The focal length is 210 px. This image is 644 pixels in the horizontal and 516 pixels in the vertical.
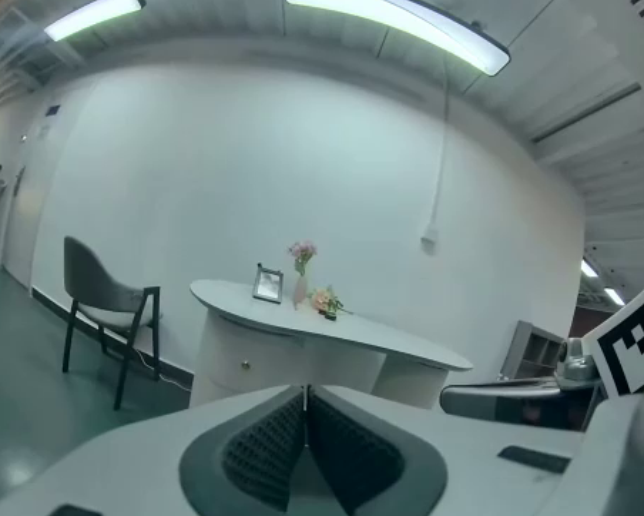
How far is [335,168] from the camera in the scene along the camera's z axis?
1255 millimetres

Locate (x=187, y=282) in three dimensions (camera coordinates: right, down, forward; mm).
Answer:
(-813, 140, 1154)

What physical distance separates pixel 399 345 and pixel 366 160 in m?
1.06

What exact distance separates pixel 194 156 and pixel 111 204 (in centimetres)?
72.6

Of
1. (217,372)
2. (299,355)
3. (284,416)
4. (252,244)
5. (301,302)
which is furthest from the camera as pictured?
(252,244)

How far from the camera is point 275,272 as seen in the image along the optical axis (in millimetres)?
948

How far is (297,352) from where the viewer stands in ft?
2.45

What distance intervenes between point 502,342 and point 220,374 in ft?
6.10

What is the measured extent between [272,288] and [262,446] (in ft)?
2.75

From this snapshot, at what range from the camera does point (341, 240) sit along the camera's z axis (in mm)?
1240

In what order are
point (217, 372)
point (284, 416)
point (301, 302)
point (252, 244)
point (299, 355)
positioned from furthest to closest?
point (252, 244), point (301, 302), point (299, 355), point (217, 372), point (284, 416)

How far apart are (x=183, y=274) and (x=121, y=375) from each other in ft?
2.19

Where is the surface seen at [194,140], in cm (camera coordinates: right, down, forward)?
(-81.1, -78.8, 119.2)

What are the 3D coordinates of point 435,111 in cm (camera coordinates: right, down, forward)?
(82.3, -106.2, 133.6)

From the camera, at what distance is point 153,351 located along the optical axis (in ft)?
3.28

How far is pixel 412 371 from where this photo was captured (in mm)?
787

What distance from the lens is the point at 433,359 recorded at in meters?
0.71

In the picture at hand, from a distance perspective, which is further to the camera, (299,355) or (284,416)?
(299,355)

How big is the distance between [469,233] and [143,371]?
2383 mm

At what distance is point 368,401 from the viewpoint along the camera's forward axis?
0.08 m

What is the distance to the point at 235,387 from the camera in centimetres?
60.7

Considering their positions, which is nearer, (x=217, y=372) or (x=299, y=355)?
(x=217, y=372)
